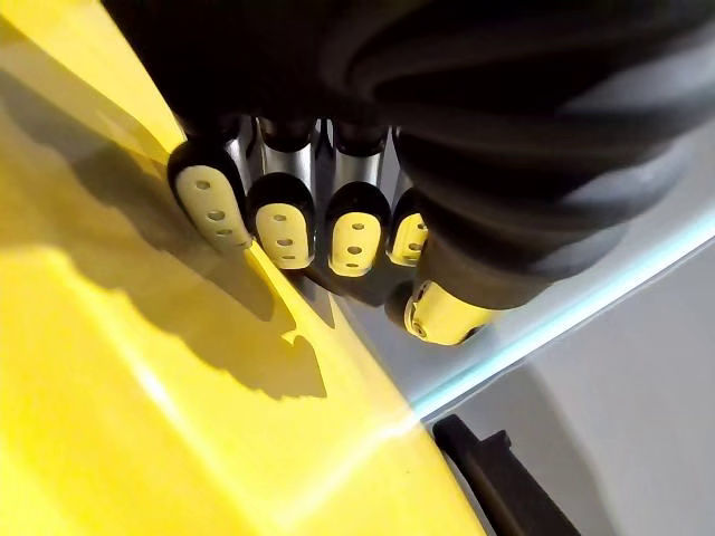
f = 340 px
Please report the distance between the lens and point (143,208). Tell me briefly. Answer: 87 mm.
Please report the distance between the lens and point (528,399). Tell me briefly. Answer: 870 mm.
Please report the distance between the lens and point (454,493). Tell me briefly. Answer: 184 mm.
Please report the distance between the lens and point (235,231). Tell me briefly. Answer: 103 mm.
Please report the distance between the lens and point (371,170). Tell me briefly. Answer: 103 mm.
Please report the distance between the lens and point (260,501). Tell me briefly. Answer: 89 mm.
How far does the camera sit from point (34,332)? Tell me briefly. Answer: Approximately 69 mm.
